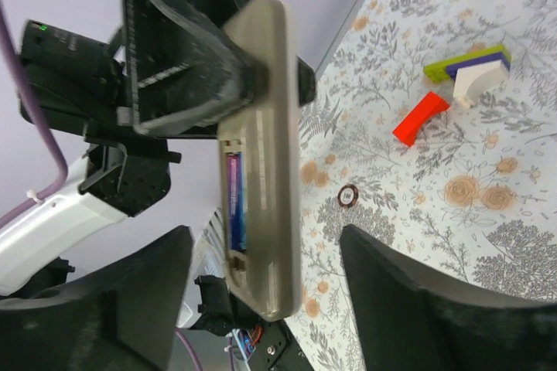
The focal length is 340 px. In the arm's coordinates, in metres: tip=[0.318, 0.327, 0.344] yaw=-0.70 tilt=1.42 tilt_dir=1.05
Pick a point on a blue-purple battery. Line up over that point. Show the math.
Blue-purple battery: at (236, 233)
Going straight down, the gripper lands at: (265, 230)
Error right in the picture ≈ -0.009 m
Error up in the picture ≈ -0.002 m
Picture right, in the arm's axes = (cos(yaw), sin(yaw)) = (cos(-0.70), sin(-0.70)) = (0.765, -0.644)
Picture up, in the arm's axes = (-sin(yaw), cos(yaw)) = (0.644, 0.765)
Move = error right · picture right + error up · picture up = -0.009 · (0.765, -0.644) + (-0.002) · (0.644, 0.765) = (-0.008, 0.004) m
Target = tip + move = (0.318, 0.327) + (-0.008, 0.004) = (0.310, 0.331) m
Length of the move = √((-0.008)² + 0.004²) = 0.009 m
Lined up before the move (within 0.02 m)? 0.009 < 0.02, so yes
